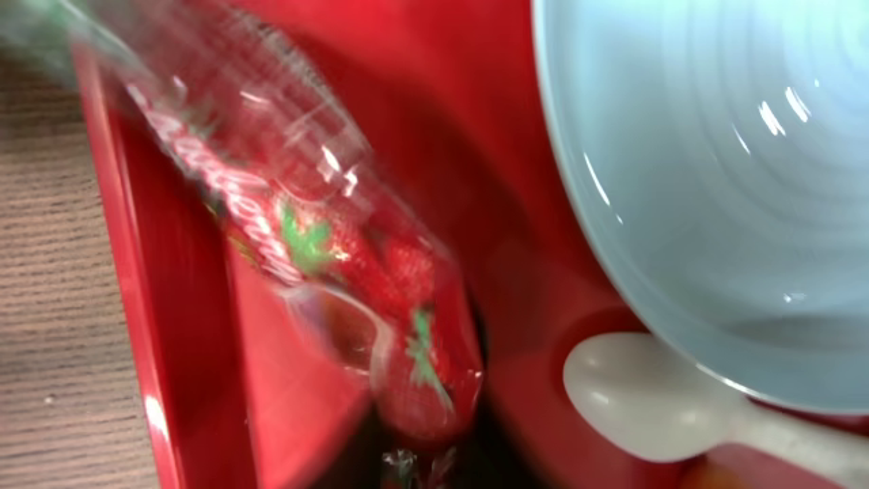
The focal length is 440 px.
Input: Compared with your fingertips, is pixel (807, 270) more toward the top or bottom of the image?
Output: Pixel (807, 270) is closer to the top edge than the fingertips.
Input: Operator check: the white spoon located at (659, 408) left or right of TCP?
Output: Right!
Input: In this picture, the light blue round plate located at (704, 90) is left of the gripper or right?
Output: Right, that's it.
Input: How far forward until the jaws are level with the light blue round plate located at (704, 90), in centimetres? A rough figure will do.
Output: 4 cm forward.
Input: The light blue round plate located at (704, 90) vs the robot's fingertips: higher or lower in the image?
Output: The light blue round plate located at (704, 90) is higher in the image.
